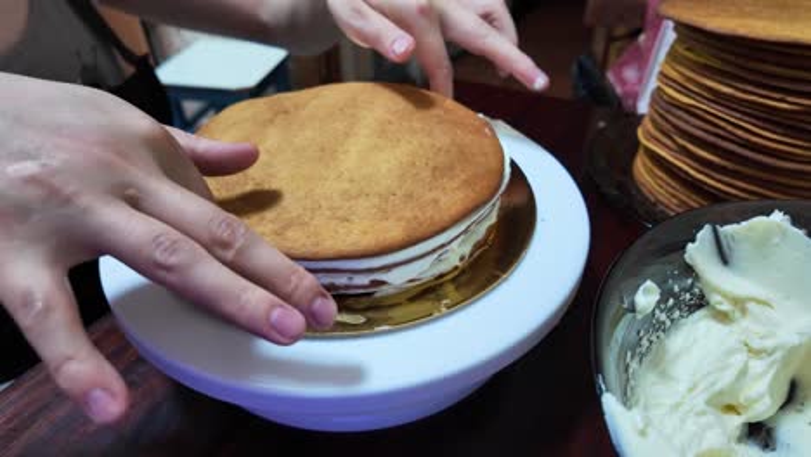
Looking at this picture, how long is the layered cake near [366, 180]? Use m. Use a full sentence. The maximum extent of the layered cake near [366, 180] is roughly 0.170 m.
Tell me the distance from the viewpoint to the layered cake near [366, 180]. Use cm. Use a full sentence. The layered cake near [366, 180] has a depth from the camera of 51.2 cm.
